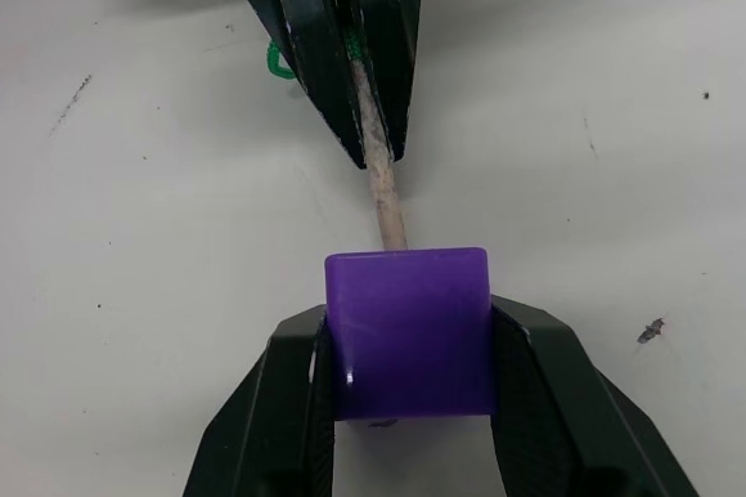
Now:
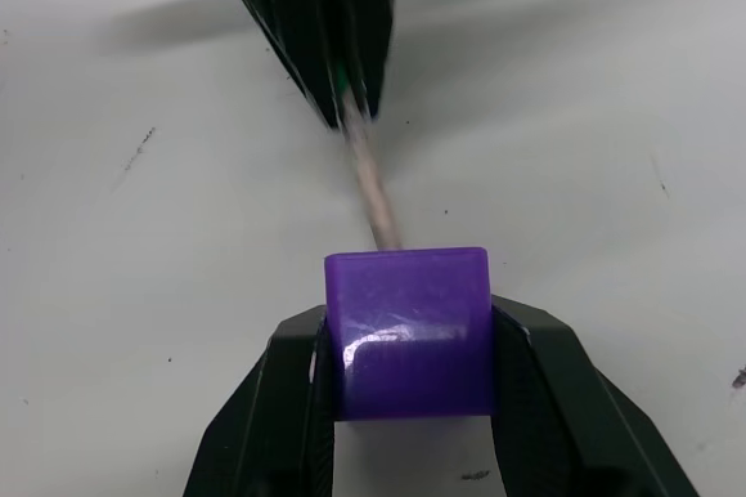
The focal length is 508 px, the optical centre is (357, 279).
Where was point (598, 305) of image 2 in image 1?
[516, 260]
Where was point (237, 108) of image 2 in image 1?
[174, 57]
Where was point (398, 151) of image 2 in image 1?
hidden
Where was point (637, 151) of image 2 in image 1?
[570, 108]
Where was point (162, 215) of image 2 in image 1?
[95, 163]
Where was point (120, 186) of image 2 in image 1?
[55, 133]
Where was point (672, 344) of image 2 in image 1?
[584, 299]
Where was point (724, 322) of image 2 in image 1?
[638, 279]
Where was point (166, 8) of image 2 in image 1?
out of view
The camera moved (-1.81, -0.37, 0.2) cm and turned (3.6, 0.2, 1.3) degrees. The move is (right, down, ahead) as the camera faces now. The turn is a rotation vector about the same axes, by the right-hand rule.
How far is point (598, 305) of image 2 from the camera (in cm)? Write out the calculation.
In image 1: (516, 260)
Lens distortion: small
With the camera's turn undone = (516, 260) rotated by (-3.6, -0.2, -1.3) degrees = (514, 288)
Disparity in x = 514 − 598 = -84 px
Pixels from centre = 514 − 357 = 157 px
Depth = (focal length × move right − pixels from centre × move ahead) / disparity = (508 × (-1.81) − 157 × 0.2) / (-84) = (-919.48 − 31.4) / (-84) = -950.88 / (-84) = 11.3 cm
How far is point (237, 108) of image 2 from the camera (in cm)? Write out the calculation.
In image 1: (174, 57)
Lens distortion: small
With the camera's turn undone = (174, 57) rotated by (-3.6, -0.2, -1.3) degrees = (172, 98)
Disparity in x = 172 − 237 = -65 px
Pixels from centre = 172 − 357 = -185 px
Depth = (focal length × move right − pixels from centre × move ahead) / disparity = (508 × (-1.81) − (-185) × 0.2) / (-65) = (-919.48 − (-37)) / (-65) = -882.48 / (-65) = 13.6 cm
